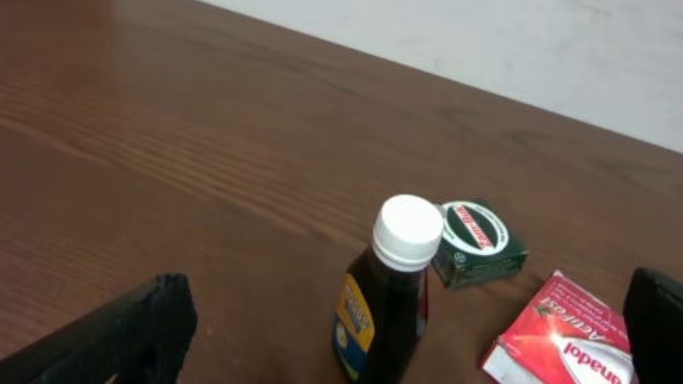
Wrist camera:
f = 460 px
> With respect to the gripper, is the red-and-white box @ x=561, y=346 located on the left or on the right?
Right.
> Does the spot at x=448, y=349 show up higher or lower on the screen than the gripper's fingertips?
Lower.
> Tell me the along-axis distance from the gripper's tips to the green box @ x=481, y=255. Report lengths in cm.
17.4 centimetres.
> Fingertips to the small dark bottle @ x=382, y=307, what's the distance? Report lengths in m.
0.122 metres.
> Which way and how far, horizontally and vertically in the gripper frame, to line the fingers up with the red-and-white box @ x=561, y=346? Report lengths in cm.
Right 9.2 centimetres, down 14.8 centimetres.
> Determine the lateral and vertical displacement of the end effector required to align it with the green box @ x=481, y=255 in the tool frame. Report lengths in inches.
Right 2.3 inches, down 5.6 inches.
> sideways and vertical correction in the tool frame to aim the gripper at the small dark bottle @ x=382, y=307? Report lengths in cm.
Left 0.7 centimetres, down 9.1 centimetres.
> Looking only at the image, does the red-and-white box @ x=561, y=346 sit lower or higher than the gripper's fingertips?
Lower.
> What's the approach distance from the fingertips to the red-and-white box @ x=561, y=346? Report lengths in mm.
106 millimetres.
